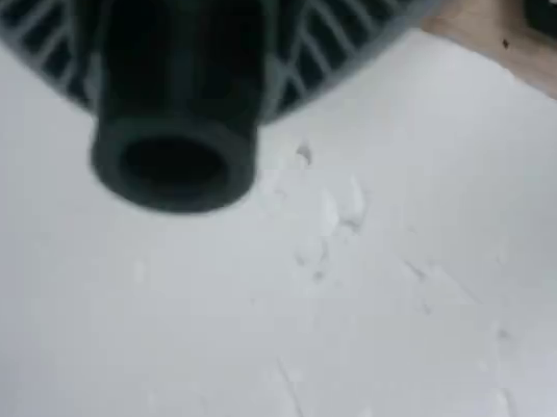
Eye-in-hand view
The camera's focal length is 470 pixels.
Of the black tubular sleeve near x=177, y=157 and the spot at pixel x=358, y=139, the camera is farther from the spot at pixel x=358, y=139.
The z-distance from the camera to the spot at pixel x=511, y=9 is 193 mm.
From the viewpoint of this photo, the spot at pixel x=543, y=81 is 203 mm away.
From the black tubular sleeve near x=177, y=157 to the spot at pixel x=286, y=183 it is 132 mm.
